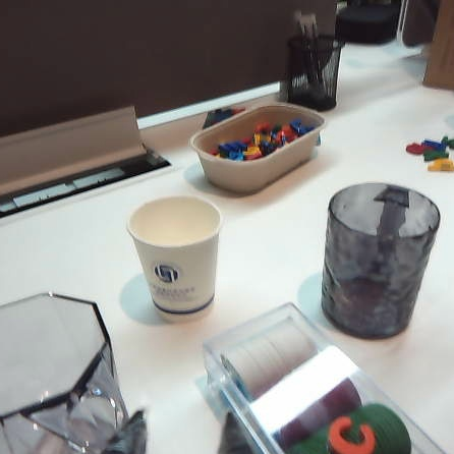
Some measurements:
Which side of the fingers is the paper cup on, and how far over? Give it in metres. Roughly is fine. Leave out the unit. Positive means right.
-0.03
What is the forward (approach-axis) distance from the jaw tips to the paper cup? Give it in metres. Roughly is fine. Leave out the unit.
0.22
